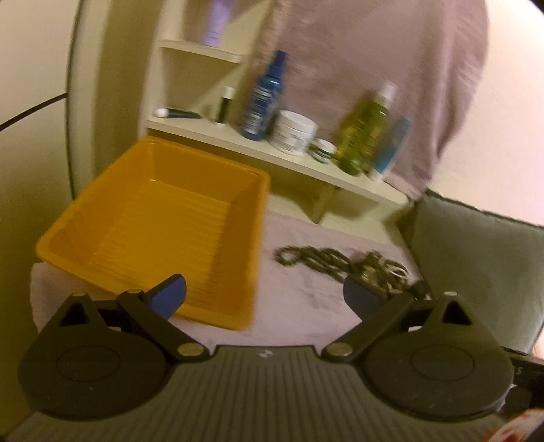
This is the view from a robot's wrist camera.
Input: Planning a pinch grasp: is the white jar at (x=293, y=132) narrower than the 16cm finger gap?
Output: Yes.
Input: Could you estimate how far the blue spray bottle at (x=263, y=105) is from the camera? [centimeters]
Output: 38.6cm.
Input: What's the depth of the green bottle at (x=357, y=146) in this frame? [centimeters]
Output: 44.6cm.
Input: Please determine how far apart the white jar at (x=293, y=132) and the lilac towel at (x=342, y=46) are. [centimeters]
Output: 19.6cm.
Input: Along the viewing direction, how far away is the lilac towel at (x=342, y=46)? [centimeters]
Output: 36.8cm.
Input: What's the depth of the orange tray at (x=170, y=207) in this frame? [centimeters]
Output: 37.1cm.
